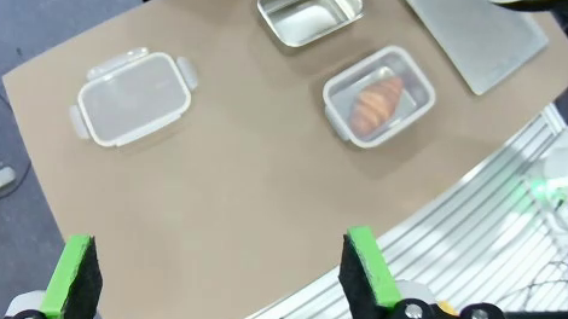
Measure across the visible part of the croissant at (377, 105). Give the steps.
Physical size ≈ 6.8 cm
Edges: (362, 90), (390, 117)
Size in the image = sqrt((390 - 362)^2 + (117 - 90)^2) = 39 px
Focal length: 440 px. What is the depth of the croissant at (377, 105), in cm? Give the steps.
Distance = focal length * physical size / size in the image = 440 * 6.8 / 39 = 76.7 cm
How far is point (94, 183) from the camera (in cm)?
72.1
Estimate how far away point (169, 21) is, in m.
0.824
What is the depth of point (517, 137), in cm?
89.5
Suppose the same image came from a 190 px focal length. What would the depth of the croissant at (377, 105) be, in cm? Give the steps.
Distance = focal length * physical size / size in the image = 190 * 6.8 / 39 = 33.1 cm
